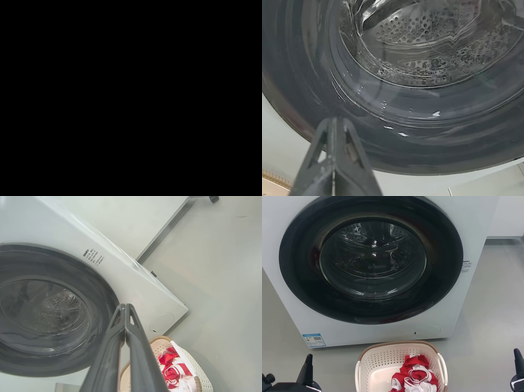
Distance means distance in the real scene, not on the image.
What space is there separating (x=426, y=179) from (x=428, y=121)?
5.28 inches

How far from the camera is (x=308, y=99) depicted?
16.43 inches

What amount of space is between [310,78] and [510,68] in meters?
0.297

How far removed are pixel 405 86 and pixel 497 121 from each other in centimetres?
15.5

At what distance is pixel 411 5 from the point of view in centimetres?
40.9

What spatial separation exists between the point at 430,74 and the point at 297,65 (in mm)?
216

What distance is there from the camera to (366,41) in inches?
16.82

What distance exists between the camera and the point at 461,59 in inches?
18.35

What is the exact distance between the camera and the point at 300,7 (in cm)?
34.1

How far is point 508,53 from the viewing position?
0.451m

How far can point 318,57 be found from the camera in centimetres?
39.3

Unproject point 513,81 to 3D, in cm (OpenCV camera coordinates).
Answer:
(17.7, -2.3, 46.6)

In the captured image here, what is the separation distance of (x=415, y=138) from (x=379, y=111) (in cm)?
8.0

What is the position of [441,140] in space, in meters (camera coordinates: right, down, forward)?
(0.079, 0.073, 0.497)

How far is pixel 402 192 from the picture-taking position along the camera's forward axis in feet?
1.930

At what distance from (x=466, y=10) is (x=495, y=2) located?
0.036 meters

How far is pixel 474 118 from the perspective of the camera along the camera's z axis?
49.3 cm

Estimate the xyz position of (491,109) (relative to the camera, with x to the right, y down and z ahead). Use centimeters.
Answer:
(15.2, 1.9, 48.5)
